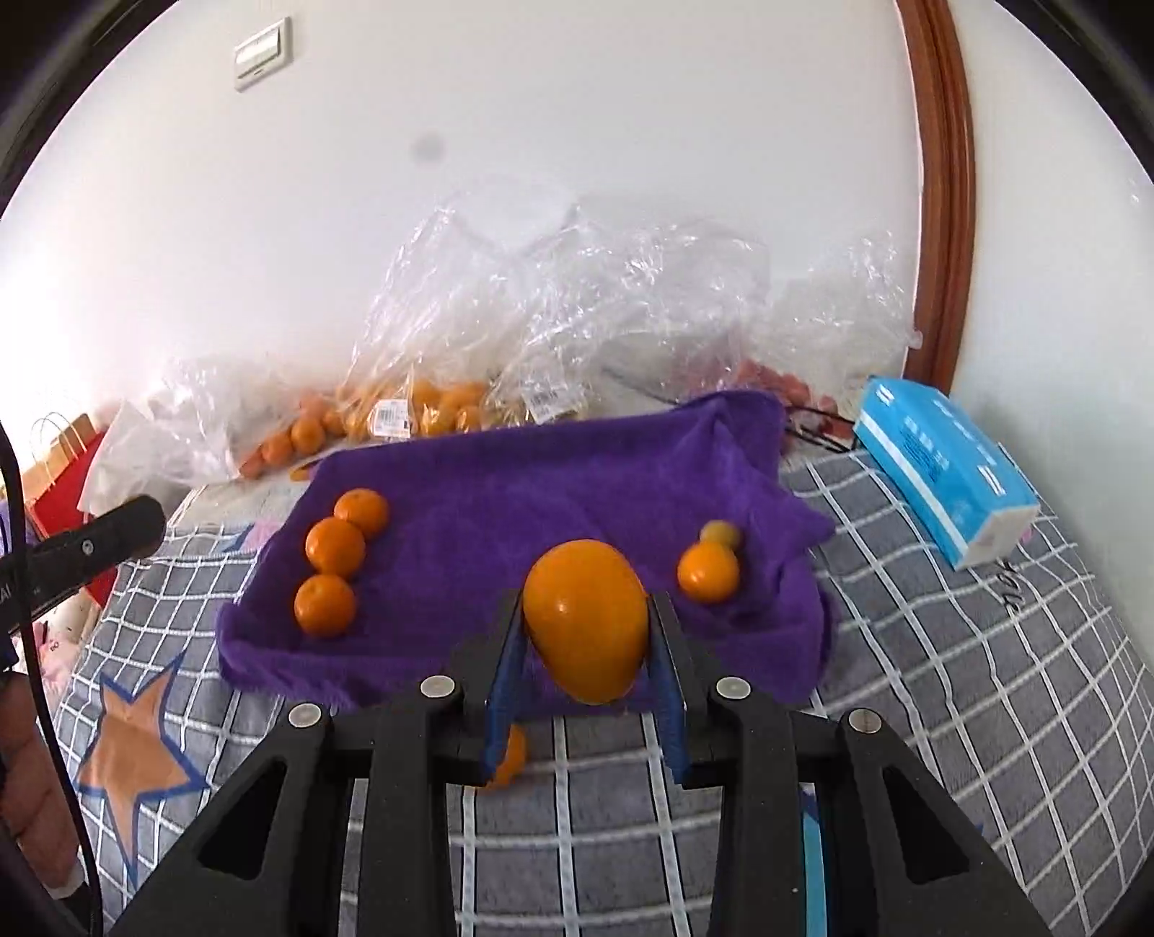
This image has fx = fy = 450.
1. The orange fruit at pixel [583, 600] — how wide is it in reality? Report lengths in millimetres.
30 mm.
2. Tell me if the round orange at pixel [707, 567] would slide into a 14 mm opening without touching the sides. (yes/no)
No.
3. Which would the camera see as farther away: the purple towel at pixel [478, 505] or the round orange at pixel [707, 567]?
The purple towel.
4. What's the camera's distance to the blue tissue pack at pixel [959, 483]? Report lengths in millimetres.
209 mm.
